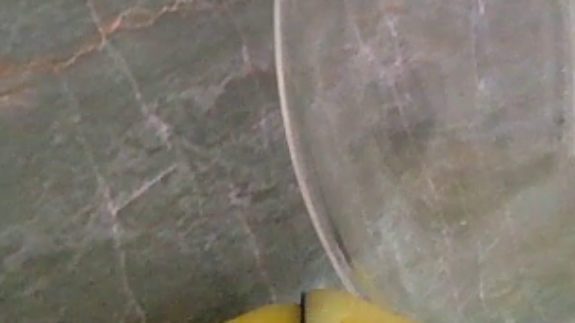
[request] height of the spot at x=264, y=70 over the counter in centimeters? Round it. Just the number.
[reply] 0
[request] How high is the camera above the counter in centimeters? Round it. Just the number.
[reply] 8
